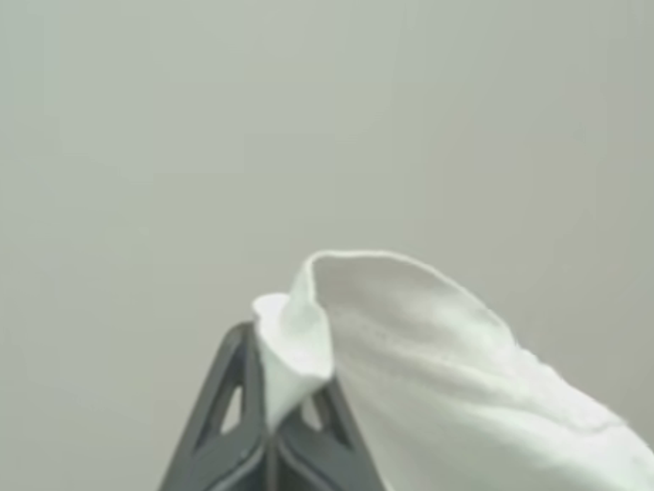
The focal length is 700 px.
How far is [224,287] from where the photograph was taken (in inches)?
21.85

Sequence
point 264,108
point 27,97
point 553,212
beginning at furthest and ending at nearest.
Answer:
point 553,212 > point 264,108 > point 27,97

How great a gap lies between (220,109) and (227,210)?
0.258 feet

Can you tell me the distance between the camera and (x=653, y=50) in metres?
0.636

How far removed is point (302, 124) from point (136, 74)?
0.135 meters

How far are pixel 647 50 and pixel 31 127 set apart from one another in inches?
20.28

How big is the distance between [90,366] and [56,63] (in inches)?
9.29

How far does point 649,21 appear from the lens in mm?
632

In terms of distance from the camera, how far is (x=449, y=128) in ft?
1.951

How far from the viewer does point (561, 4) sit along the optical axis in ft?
2.003

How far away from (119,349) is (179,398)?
6.3cm

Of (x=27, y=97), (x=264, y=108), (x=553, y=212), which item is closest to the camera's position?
(x=27, y=97)

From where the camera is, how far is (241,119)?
0.549m

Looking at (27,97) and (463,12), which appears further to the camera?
(463,12)

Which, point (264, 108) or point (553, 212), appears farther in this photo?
point (553, 212)

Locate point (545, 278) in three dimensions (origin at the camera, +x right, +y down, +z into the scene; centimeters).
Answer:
(18.8, 3.0, 62.8)

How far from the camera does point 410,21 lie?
0.579m

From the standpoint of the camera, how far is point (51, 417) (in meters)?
0.527

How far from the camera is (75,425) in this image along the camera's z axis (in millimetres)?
532

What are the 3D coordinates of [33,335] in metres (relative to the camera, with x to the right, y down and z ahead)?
(-0.231, 0.070, 0.518)

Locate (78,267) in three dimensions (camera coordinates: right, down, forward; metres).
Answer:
(-0.194, 0.016, 0.524)

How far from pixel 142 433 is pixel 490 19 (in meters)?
0.442
